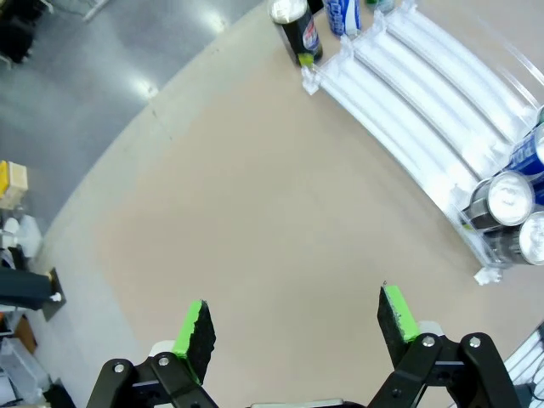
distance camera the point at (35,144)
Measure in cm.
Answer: approximately 208.6 cm
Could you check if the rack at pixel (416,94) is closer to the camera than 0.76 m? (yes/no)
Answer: yes
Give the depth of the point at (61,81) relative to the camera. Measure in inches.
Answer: approximately 82.5 in
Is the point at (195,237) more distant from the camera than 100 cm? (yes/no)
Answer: no
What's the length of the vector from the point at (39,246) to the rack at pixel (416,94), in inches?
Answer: approximately 98.4 in
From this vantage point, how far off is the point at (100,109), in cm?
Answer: approximately 183.2 cm
